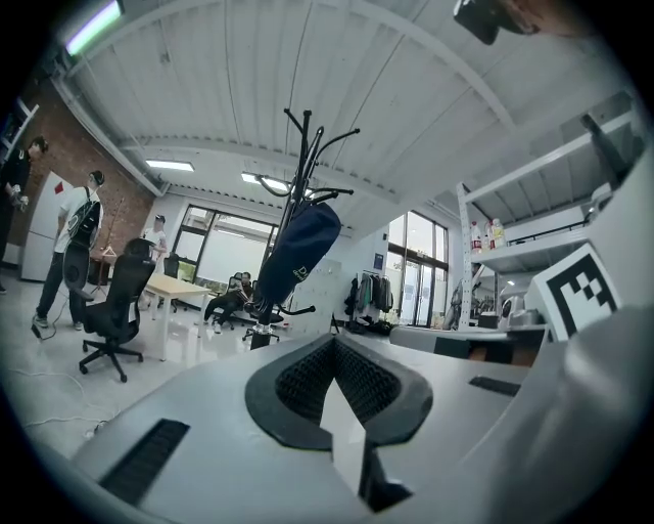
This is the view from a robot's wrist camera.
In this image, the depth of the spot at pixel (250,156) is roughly 1.814 m.
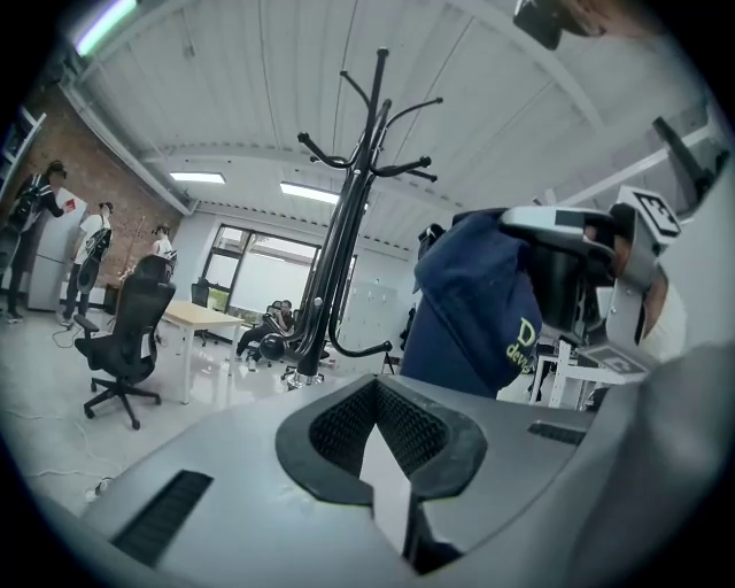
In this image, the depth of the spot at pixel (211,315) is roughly 1.550 m.
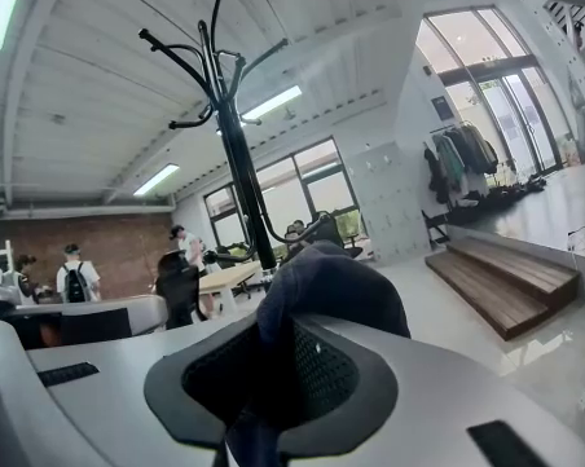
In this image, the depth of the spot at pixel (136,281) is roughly 3.304 m.
